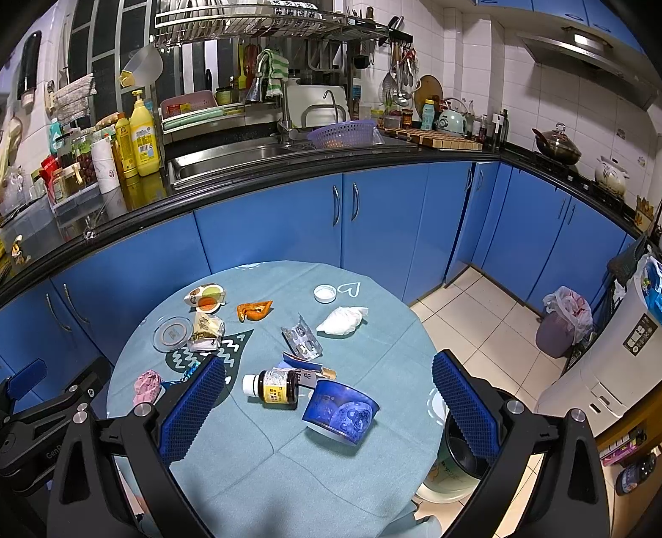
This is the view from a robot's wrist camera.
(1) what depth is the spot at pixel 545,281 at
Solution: 108.6 cm
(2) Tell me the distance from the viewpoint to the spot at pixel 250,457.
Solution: 24.3 cm
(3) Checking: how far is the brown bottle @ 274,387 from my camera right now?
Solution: 28.7 cm
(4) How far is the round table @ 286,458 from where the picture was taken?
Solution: 24.6 cm
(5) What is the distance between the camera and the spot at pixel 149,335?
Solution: 38.9 cm
